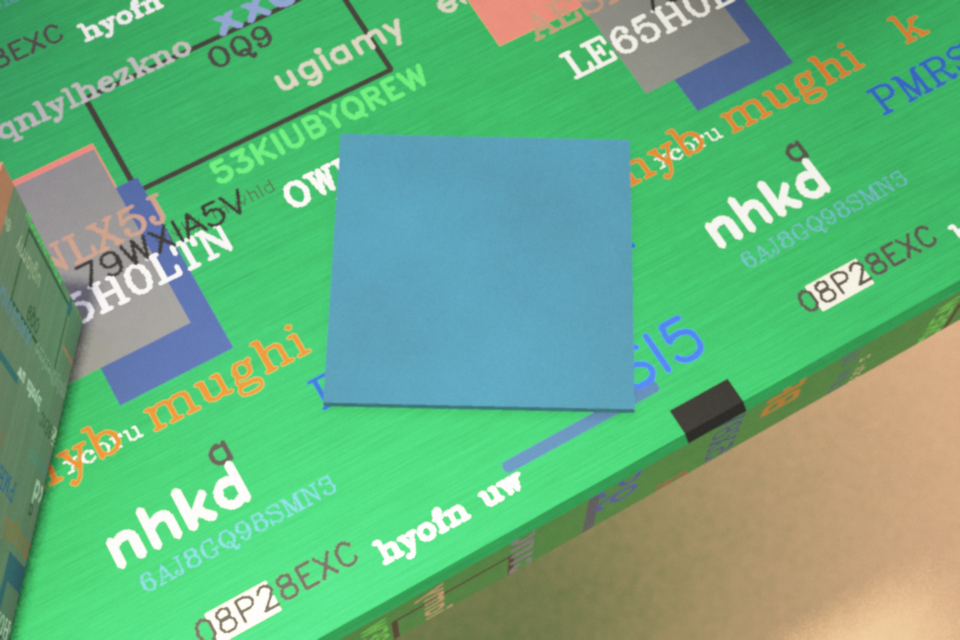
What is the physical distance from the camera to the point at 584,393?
384 mm

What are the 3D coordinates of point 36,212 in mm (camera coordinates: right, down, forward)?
(-109, -27, 405)

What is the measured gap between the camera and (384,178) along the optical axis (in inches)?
16.03

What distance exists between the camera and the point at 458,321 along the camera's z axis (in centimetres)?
39.1

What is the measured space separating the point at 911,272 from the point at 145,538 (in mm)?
193

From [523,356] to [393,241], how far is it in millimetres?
44

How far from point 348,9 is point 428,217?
2.63 inches

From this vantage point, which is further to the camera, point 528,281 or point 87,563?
point 528,281

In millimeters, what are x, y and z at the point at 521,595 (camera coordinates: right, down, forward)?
(31, 209, 1247)

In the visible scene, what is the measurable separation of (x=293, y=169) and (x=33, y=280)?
82 millimetres

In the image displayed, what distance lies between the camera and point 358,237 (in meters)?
0.40

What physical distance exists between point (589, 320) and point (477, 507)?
0.05 m

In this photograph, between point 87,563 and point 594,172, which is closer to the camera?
point 87,563

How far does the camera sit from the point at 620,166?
40.9cm

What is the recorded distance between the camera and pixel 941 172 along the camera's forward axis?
41.2 centimetres

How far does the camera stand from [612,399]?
0.38m

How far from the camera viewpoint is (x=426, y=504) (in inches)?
14.75

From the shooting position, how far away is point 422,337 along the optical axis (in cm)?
38.9

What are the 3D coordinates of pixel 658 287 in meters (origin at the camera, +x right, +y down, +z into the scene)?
(0.043, -0.008, 0.398)

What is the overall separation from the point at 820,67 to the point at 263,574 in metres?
0.19
